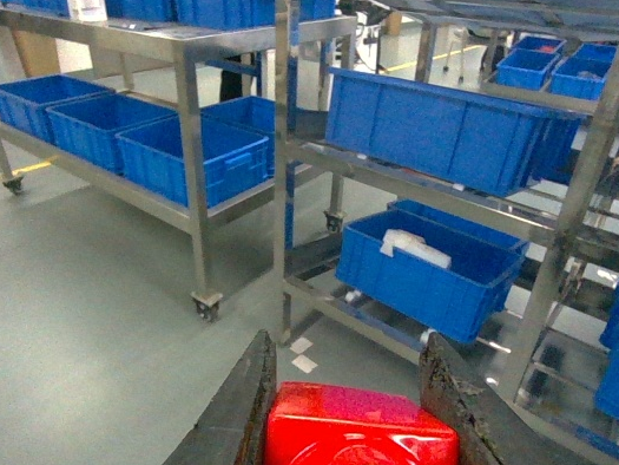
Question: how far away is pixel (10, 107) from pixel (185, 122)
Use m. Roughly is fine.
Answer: The distance is about 1.3 metres.

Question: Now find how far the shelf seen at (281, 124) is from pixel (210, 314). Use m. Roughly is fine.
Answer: It's about 0.7 metres.

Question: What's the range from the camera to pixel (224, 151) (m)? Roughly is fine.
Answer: Depth: 1.8 metres.

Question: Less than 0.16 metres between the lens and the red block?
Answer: Yes.

